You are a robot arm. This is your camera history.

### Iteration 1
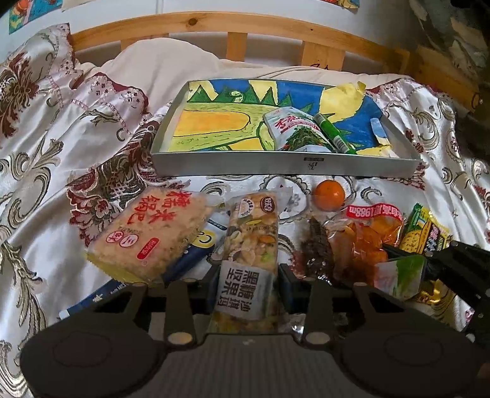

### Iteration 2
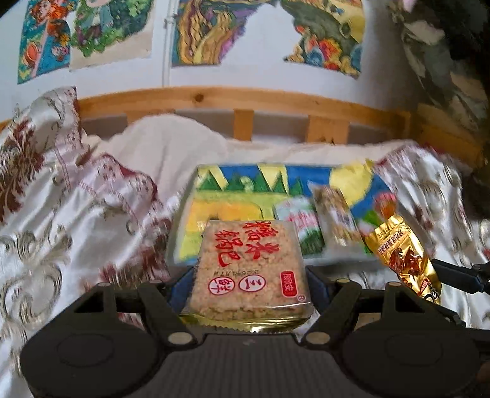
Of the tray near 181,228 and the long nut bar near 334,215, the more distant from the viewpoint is the tray.

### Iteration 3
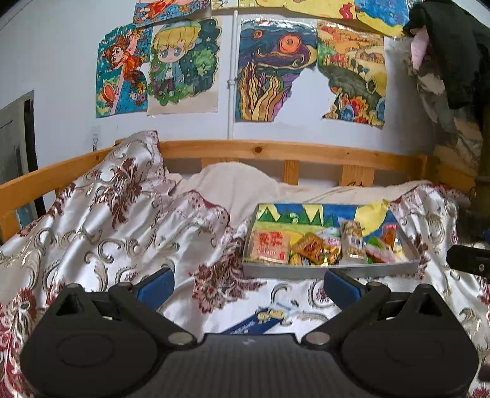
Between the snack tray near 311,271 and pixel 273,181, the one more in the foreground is the snack tray near 311,271.
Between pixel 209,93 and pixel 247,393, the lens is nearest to pixel 247,393.
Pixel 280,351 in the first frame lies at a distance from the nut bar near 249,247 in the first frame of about 92 millimeters.

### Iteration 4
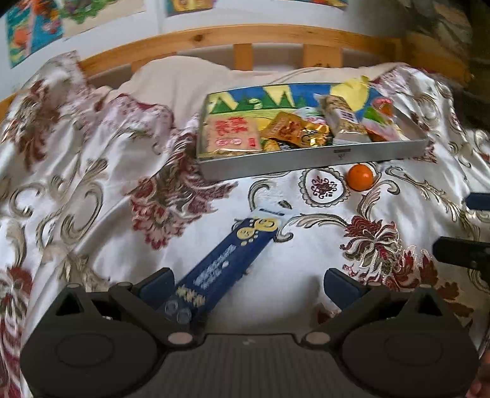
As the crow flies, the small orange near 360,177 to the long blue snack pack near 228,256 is 183 millimeters.
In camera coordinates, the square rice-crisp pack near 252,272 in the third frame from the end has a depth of 138 millimeters.
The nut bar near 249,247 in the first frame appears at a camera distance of 143 millimeters.
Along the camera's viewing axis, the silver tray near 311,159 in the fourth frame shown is 292 millimeters out.
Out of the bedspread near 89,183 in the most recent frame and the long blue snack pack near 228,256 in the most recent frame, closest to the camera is the long blue snack pack.
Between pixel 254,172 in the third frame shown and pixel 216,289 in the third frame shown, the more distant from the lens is pixel 254,172 in the third frame shown.
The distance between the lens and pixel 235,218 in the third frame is 600 millimeters.
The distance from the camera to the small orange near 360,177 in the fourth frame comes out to 260 millimeters.
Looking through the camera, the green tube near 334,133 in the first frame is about 317 millimeters away.
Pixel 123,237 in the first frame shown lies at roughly 165 millimeters from the camera.
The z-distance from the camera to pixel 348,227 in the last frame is 204 millimeters.
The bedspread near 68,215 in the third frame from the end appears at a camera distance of 263 millimeters.
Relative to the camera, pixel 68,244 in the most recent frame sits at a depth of 179 millimeters.
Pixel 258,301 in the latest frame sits 163 millimeters from the camera.
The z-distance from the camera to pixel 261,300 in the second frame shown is 118 millimeters.
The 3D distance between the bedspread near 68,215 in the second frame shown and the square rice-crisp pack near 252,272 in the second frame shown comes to 286 millimeters.
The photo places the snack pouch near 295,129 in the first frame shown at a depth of 300 millimeters.
